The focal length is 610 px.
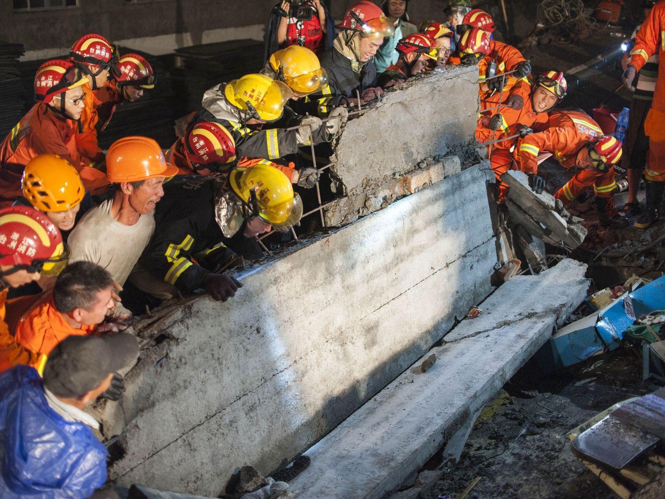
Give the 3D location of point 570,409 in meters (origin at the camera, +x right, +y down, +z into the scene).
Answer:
(2.02, 1.35, 5.17)

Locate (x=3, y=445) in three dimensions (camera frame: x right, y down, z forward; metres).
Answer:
(-1.39, 0.83, 2.55)

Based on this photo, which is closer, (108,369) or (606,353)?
(108,369)

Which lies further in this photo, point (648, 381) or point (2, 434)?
point (648, 381)

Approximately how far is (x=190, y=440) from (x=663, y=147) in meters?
6.54

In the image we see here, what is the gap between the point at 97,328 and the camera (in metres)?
3.55

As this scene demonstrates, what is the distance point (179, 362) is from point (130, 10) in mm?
9577

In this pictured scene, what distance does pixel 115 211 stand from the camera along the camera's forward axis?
157 inches

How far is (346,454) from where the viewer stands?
4.37 m

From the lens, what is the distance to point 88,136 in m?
5.43

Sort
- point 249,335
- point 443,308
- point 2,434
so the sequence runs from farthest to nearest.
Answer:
point 443,308, point 249,335, point 2,434

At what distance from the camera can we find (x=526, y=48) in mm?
13473

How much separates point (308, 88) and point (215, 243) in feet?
5.81

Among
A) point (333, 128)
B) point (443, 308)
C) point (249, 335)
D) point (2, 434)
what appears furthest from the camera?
point (443, 308)

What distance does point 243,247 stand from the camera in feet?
16.2

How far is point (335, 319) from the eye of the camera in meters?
4.88

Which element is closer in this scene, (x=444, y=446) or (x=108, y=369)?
(x=108, y=369)

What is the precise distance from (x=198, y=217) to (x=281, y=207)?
60cm

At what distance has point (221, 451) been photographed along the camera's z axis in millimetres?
4010

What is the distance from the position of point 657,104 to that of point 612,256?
1886mm

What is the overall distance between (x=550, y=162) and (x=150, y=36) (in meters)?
7.73

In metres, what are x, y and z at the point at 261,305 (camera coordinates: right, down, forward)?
(-0.49, 0.39, 4.22)

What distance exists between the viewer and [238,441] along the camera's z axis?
411cm
